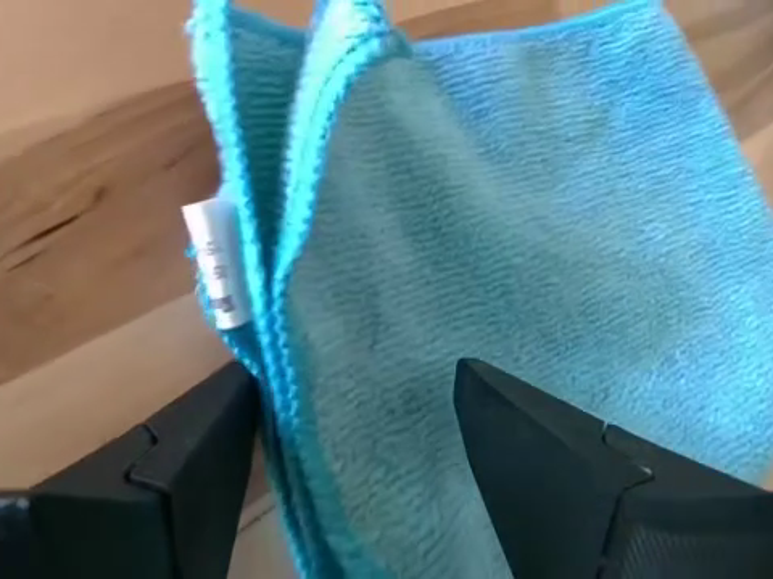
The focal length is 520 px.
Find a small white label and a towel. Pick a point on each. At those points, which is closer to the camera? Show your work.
Small white label: pixel (214, 262), depth ≈ 9.4 cm
Towel: pixel (524, 275), depth ≈ 13.5 cm
Compare the depths: 9.4 < 13.5
Answer: small white label
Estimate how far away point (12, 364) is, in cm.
9.1
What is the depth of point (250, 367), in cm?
9.8
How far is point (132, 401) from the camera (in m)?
0.098
